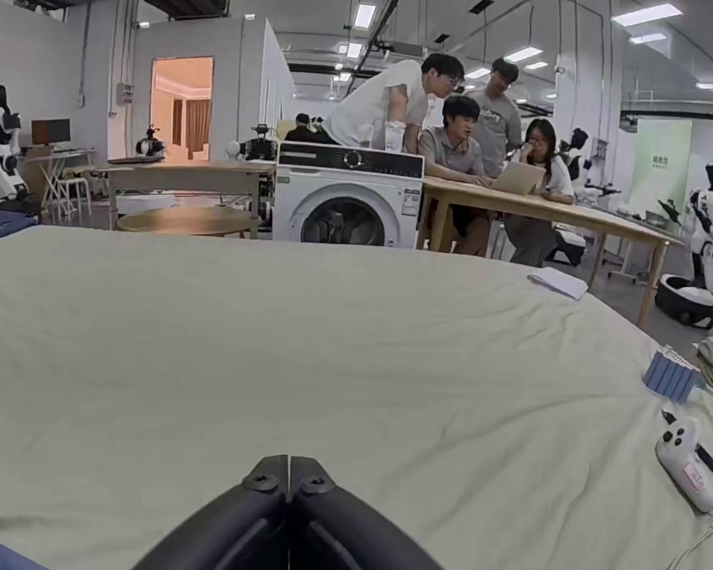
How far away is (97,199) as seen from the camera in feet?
12.985

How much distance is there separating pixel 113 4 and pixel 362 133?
221.47 inches

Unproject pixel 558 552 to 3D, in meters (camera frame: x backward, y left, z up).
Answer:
(-0.223, -0.174, -0.208)

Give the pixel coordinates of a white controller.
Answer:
[686, 457]

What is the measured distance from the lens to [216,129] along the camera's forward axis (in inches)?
219.11

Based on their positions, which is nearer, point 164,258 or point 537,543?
point 537,543

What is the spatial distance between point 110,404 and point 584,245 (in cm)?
449.9

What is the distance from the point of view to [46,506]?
17.3cm

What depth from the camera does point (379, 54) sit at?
7.757m

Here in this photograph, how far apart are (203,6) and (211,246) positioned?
582.0cm

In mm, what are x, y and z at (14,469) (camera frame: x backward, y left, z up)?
(-186, 272, -154)

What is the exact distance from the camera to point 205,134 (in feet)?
19.373

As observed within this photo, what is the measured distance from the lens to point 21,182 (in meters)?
2.528

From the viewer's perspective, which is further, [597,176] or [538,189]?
[597,176]

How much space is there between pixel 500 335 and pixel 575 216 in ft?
4.355

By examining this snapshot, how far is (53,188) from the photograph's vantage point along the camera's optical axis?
127.74 inches

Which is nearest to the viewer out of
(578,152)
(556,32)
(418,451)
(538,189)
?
(418,451)

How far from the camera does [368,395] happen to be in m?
0.395
